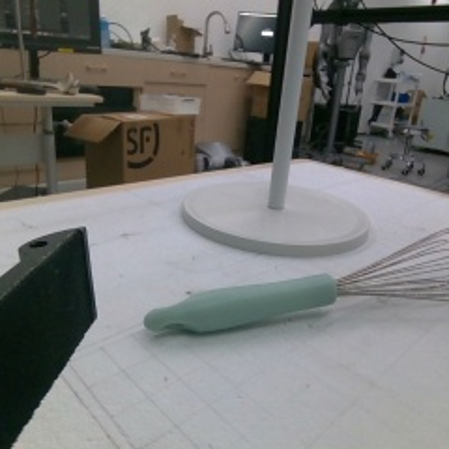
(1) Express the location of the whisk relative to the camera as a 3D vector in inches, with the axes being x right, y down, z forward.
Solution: (6.6, 1.8, 14.5)
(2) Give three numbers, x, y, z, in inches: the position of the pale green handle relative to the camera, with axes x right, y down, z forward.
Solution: (-0.4, 2.1, 10.0)
